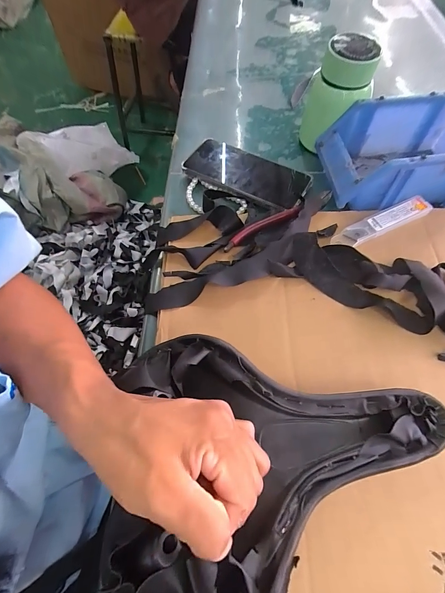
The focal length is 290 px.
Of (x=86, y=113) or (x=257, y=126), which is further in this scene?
(x=86, y=113)

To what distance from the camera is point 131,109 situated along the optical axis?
2.02 m

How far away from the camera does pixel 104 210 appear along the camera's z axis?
1.21 m

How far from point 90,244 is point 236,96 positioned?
2.867 ft

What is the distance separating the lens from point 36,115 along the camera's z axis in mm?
2048

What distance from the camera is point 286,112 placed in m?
0.49

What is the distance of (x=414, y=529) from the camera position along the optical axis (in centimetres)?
21.2

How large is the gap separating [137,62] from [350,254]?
1747mm

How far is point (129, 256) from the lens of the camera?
1116 millimetres

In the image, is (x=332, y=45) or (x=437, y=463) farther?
(x=332, y=45)

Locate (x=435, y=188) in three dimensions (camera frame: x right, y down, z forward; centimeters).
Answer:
(25.2, -12.8, 34.6)

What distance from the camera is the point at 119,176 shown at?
1602 millimetres

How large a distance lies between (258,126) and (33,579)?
2.057ft

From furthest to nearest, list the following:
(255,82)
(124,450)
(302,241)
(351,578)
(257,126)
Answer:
(255,82)
(257,126)
(302,241)
(351,578)
(124,450)

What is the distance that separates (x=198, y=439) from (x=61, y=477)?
10.67 inches

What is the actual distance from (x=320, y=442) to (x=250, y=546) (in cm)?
7.8

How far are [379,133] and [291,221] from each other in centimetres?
20.4

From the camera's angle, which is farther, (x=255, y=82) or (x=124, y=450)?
(x=255, y=82)

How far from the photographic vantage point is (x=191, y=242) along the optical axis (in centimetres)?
33.7

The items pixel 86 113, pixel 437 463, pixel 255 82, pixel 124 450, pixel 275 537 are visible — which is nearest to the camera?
pixel 124 450

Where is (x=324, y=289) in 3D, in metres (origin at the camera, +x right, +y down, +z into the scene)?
(0.106, -0.007, 0.303)

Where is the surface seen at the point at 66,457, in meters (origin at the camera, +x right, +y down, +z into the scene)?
(-0.180, 0.185, 0.336)

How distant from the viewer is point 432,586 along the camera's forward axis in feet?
0.65
